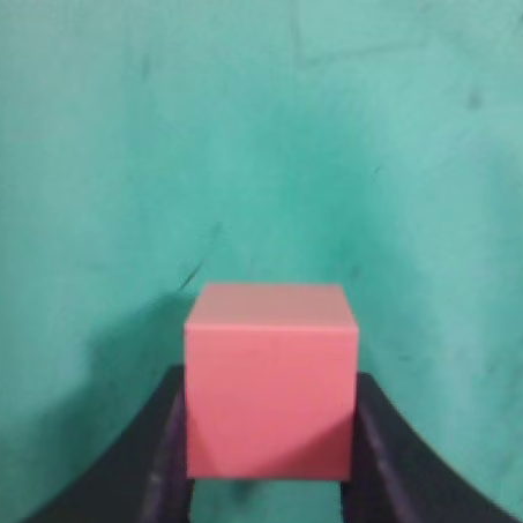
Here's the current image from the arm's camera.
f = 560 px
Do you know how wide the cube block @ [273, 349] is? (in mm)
32
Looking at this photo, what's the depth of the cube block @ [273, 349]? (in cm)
10.6
